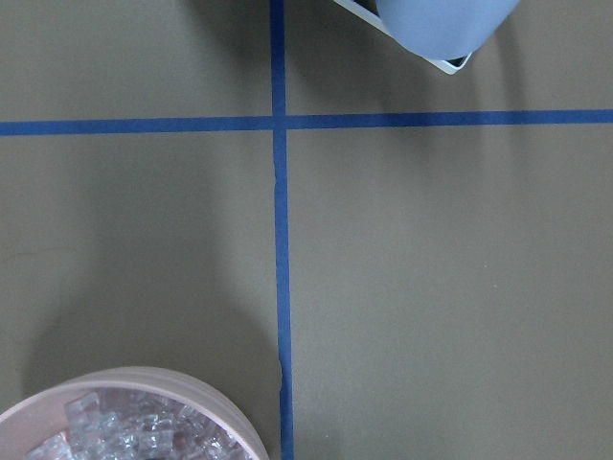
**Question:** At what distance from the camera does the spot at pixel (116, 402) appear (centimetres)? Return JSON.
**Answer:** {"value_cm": 31.1}

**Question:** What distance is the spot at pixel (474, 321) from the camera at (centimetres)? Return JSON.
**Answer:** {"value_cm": 34.8}

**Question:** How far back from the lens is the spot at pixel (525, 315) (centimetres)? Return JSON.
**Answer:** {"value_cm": 34.8}

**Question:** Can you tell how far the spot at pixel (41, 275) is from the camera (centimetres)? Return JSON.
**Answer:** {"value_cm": 33.8}

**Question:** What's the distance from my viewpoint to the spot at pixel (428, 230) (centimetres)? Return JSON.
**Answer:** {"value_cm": 34.1}

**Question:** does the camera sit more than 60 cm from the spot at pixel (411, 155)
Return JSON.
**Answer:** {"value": false}

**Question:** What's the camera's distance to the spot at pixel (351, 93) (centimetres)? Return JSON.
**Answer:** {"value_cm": 33.0}

